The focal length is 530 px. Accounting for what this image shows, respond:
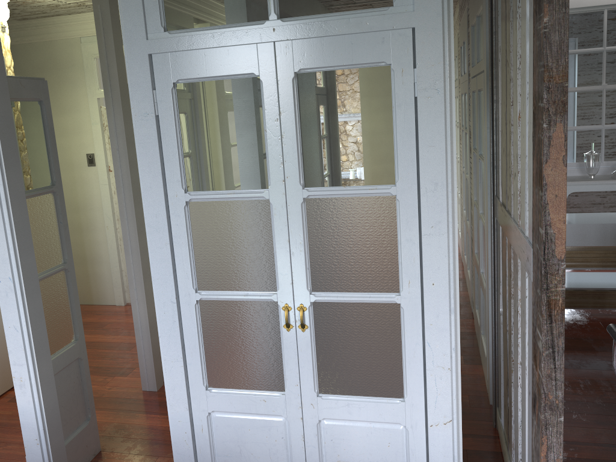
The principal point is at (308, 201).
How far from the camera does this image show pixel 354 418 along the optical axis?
87.3 inches

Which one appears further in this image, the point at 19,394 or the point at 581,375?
the point at 581,375

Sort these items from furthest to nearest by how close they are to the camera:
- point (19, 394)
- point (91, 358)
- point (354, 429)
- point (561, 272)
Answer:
point (91, 358) → point (19, 394) → point (354, 429) → point (561, 272)

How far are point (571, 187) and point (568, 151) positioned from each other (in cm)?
33

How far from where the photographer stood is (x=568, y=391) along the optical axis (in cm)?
347

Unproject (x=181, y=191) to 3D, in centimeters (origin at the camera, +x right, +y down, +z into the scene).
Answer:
(-52, -4, 221)

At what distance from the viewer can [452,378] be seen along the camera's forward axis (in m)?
2.09

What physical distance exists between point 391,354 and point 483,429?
141 cm

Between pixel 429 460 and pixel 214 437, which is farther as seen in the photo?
pixel 214 437

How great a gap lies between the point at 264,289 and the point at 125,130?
1.87 metres

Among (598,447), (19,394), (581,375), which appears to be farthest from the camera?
(581,375)

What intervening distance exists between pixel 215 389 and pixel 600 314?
372 centimetres

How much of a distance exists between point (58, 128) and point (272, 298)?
4248 millimetres

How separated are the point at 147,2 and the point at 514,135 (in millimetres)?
1583

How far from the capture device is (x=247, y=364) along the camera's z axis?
7.55 feet

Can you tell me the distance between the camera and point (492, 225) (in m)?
2.94

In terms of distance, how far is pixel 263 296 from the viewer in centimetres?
221

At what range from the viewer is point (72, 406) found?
2.97 m

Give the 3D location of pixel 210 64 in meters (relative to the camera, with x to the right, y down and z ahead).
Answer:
(-0.38, -0.53, 2.08)

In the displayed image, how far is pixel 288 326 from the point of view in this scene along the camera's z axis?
86.6 inches

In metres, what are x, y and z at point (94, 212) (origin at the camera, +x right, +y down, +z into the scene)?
(-2.23, 0.12, 5.58)

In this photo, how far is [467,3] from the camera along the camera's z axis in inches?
180

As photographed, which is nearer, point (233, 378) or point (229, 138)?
point (229, 138)
